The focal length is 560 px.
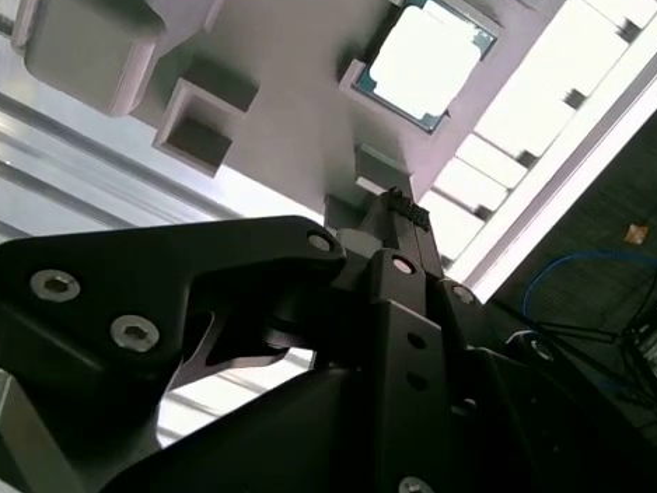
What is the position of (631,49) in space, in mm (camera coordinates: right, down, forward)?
(153, -100, 277)

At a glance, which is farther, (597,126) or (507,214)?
(507,214)

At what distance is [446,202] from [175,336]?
26.3 cm

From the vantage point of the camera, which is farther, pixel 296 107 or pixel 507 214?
pixel 507 214

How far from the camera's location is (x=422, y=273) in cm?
13.2

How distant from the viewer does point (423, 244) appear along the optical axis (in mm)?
162

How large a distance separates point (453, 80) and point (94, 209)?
0.716 feet

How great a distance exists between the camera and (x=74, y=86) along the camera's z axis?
0.498 feet

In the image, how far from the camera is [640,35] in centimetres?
27.4

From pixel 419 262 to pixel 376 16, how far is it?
0.550ft

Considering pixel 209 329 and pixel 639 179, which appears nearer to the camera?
pixel 209 329

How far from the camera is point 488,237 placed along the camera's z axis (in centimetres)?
33.3

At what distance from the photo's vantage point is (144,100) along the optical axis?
295 millimetres

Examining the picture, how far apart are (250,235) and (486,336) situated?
2.19 inches

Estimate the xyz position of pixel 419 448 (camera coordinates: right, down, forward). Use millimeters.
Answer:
(12, 27, 73)

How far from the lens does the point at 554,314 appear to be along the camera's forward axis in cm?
136.9

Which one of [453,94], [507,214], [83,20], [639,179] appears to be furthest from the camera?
[639,179]

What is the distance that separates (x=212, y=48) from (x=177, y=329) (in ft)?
0.757

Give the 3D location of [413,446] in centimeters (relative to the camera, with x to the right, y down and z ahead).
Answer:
(1.1, 2.7, 7.3)

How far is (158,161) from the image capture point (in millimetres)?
318

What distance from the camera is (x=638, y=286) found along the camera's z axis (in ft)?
4.293

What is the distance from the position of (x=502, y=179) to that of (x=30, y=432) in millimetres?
286

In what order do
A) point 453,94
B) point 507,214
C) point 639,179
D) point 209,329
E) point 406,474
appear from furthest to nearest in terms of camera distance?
point 639,179 → point 507,214 → point 453,94 → point 209,329 → point 406,474
